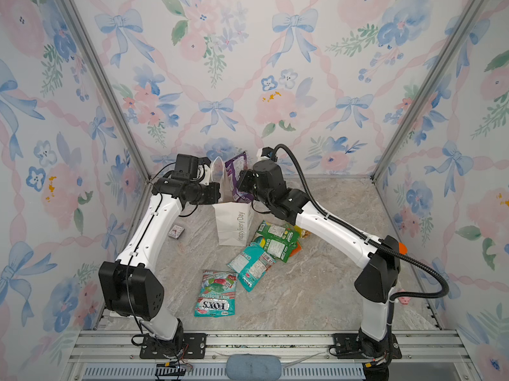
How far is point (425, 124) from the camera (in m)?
0.935
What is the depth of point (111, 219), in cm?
94.8
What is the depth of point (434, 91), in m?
0.883
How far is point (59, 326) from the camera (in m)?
0.696
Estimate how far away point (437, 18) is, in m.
0.754
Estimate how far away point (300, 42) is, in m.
0.811
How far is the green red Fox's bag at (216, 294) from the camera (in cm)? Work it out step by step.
Edges: (214, 317), (217, 270)
True size ≈ 15.6 cm
Apparent size = √((217 - 214)² + (317 - 270)²) = 47 px
Focal length ≈ 240 px
Depth = focal length · true size / apparent size = 240 · 15.6 / 47 = 79.7 cm
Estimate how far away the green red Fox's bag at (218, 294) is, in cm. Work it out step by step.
Edges: (199, 293), (237, 295)
True size ≈ 13.4 cm
Apparent size = √((237 - 199)² + (295 - 293)²) = 38 px
Depth = focal length · true size / apparent size = 240 · 13.4 / 38 = 84.6 cm
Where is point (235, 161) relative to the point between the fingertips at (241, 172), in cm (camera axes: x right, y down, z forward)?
-2.2, -4.3, 3.8
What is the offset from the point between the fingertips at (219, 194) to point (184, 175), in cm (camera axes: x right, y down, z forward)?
-6.6, -4.4, -20.6
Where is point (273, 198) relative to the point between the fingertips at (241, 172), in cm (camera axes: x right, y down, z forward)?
8.6, 8.9, -18.8
